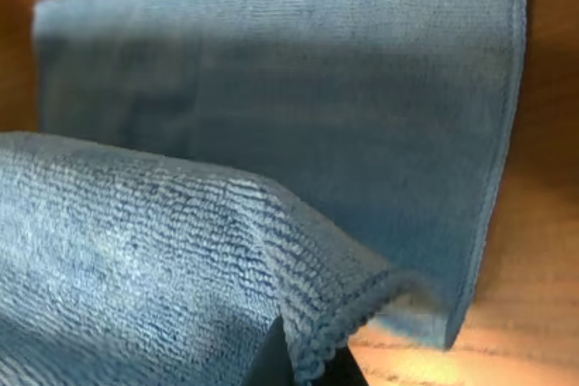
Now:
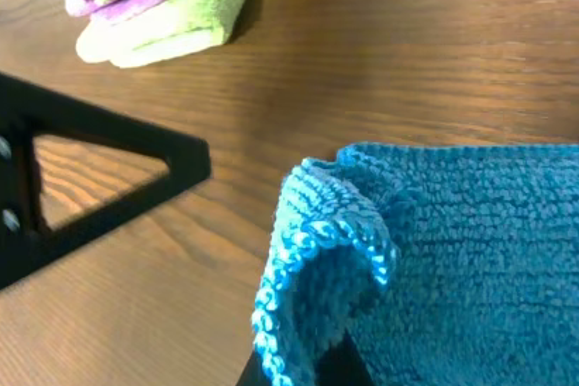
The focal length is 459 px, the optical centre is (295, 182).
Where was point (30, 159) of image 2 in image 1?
out of view
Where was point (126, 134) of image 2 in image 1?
moved
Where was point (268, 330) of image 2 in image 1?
moved
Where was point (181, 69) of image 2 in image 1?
out of view
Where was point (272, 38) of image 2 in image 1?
out of view
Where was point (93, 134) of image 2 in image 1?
moved
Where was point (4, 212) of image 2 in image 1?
out of view
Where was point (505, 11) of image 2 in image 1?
out of view
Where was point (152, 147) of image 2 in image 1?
moved
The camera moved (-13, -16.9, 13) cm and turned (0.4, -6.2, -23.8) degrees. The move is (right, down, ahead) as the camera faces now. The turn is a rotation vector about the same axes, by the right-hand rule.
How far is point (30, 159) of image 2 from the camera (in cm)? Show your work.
Same point in image 1: out of view, so can't triangulate
Depth ~ 14.4 cm
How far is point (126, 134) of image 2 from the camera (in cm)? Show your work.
Same point in image 1: it moved, so can't triangulate
Depth ~ 15.2 cm
